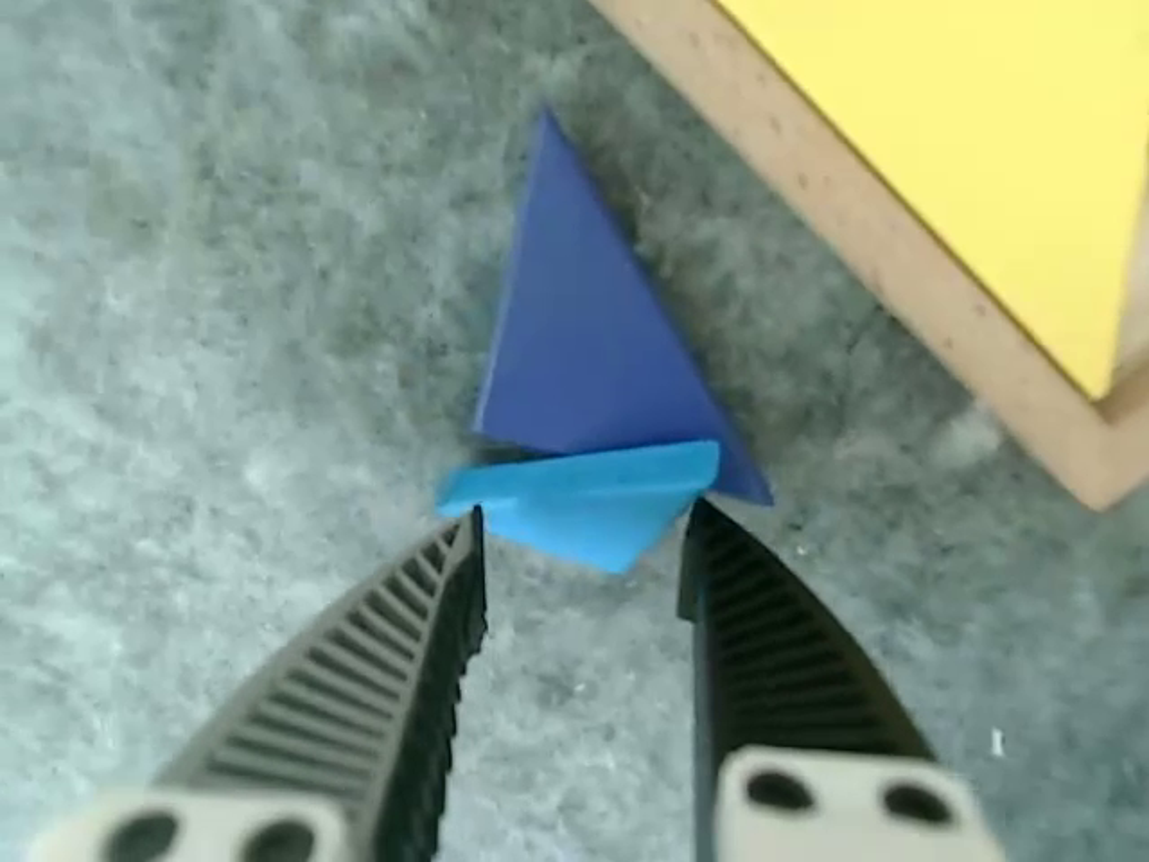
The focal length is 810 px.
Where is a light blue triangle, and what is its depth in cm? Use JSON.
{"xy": [593, 510], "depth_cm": 12.1}
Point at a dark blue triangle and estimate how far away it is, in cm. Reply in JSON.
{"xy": [593, 372], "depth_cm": 12.1}
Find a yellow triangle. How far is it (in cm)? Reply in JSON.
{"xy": [999, 112], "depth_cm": 10.4}
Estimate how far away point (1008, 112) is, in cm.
10.4
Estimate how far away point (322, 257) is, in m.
0.127
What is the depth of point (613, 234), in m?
0.114
